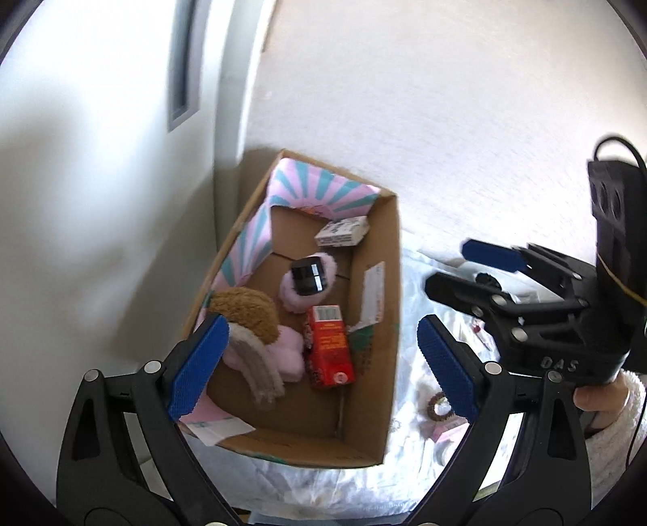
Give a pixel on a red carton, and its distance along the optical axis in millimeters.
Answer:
[329,351], 249 millimeters

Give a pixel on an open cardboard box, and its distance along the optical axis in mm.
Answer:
(396,308), 239 mm

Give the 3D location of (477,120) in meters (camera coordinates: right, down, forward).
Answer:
(0.179, -0.155, 0.214)

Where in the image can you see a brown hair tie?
(439, 406)

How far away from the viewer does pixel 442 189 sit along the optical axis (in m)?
0.303

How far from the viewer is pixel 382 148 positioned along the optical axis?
0.910 ft

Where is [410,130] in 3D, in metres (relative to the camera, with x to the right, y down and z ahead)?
(0.102, -0.145, 0.251)

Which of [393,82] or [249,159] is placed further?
[249,159]

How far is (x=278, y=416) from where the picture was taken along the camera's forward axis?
0.749 feet

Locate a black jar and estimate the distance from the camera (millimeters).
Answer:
(308, 277), 271 millimeters

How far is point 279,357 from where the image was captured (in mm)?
237

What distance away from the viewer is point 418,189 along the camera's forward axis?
313 mm

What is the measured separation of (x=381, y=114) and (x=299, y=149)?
0.361ft

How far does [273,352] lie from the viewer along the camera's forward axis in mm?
237

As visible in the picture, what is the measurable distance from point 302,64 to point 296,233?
0.229 m

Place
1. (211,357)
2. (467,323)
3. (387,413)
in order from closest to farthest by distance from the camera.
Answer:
(211,357)
(387,413)
(467,323)

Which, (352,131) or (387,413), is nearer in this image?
(387,413)

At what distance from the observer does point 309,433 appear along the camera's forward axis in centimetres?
22.7

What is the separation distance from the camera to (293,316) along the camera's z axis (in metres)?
0.298

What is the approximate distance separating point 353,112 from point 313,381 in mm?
305

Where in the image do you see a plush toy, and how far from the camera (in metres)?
(252, 314), 0.209 metres

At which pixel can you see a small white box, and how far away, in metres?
(342, 230), 0.345 metres

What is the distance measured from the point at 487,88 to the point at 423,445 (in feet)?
1.515
